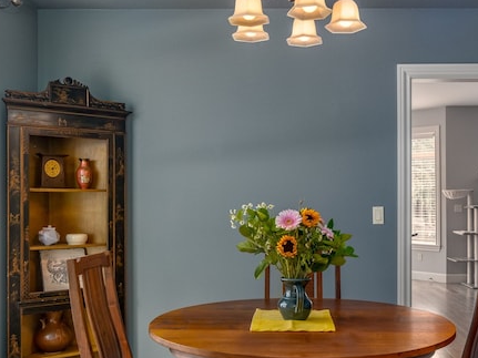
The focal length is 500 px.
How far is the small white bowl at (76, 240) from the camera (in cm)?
303.1
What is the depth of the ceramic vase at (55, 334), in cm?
293.2
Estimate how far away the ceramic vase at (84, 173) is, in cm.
304.9
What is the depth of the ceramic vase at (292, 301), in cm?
188.9
